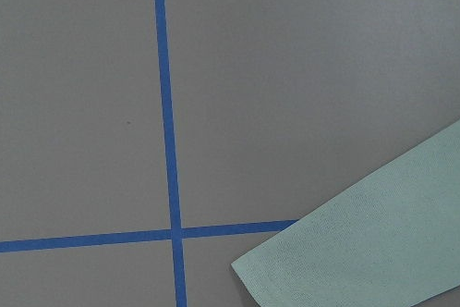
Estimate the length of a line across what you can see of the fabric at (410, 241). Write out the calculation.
Actual size ≈ 13.6 cm
Edge pixels: (370, 175), (441, 292)
Size in the image = √((441 − 370)² + (292 − 175)²) = 137 px
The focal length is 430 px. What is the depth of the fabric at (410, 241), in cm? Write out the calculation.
Depth = focal length × actual size ÷ size in the image = 430 × 13.6 ÷ 137 = 42.7 cm
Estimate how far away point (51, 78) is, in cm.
42.1
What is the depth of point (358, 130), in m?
0.443
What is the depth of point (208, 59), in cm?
43.8
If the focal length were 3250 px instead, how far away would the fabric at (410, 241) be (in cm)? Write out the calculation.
Depth = focal length × actual size ÷ size in the image = 3250 × 13.6 ÷ 137 = 322.6 cm
